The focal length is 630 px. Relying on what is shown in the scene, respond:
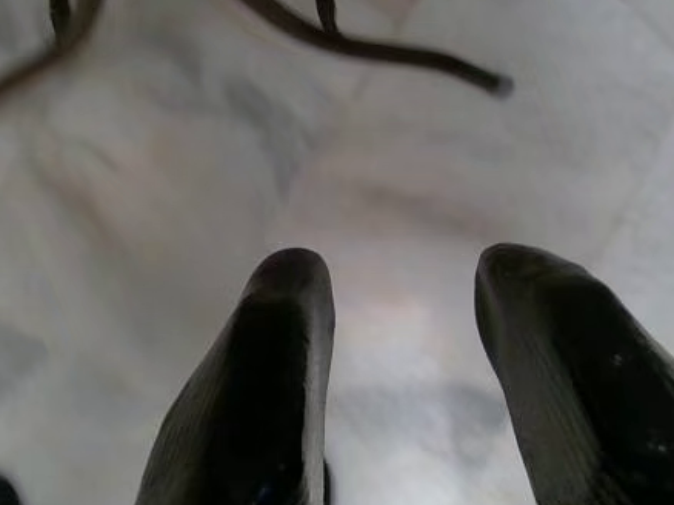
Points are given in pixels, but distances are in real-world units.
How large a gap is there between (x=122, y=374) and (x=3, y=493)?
0.165m

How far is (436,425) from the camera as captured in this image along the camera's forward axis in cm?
66.2

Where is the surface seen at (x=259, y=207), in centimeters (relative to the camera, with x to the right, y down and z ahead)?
(-8.6, -5.1, 68.5)

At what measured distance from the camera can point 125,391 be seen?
653 mm

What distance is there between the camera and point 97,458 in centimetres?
64.3

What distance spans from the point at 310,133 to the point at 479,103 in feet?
0.675

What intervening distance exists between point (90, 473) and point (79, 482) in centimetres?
1.4

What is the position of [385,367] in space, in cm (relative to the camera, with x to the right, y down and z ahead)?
(5.3, 12.3, 66.8)

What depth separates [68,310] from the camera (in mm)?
662

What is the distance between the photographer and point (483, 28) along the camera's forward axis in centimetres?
75.4

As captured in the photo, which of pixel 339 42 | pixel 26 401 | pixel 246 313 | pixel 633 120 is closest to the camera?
pixel 246 313

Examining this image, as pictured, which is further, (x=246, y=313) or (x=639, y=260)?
(x=639, y=260)

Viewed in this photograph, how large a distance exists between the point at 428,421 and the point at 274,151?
340mm

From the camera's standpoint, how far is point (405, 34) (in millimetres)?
736

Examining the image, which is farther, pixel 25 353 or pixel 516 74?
pixel 516 74

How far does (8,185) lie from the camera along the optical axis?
69.0 centimetres

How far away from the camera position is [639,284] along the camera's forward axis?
692mm

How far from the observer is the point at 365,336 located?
2.202 feet

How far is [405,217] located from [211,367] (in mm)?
629

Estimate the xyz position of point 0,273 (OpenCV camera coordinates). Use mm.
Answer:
(-365, 22, 667)

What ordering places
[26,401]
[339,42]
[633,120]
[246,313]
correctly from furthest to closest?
[633,120] > [26,401] > [339,42] > [246,313]

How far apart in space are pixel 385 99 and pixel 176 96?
9.61 inches

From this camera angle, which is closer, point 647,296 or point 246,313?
point 246,313
